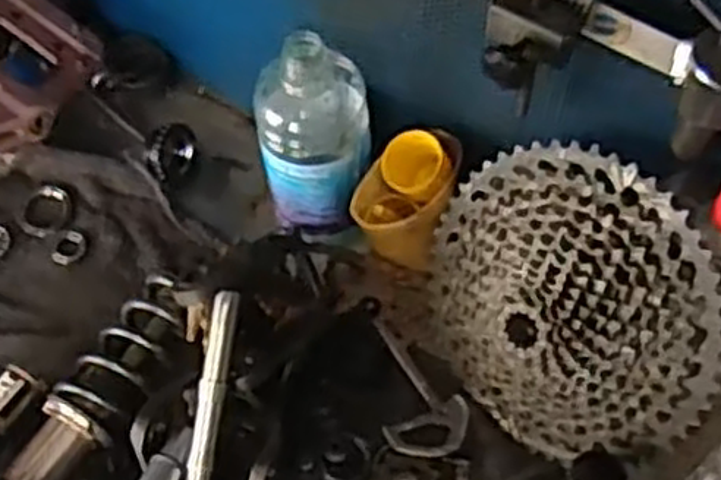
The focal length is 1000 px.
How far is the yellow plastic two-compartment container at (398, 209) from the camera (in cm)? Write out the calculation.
Endpoints: (435, 131), (389, 263)
Physical size ≈ 9.4 cm
Size in the image = sqrt((435 - 389)^2 + (263 - 131)^2) = 140 px
Depth = focal length * physical size / size in the image = 1000 * 9.4 / 140 = 67.1 cm
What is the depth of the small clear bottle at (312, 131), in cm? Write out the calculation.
Endpoints: (310, 30), (310, 230)
Physical size ≈ 13.5 cm
Size in the image = 230 - 30 = 200 px
Depth = focal length * physical size / size in the image = 1000 * 13.5 / 200 = 67.5 cm
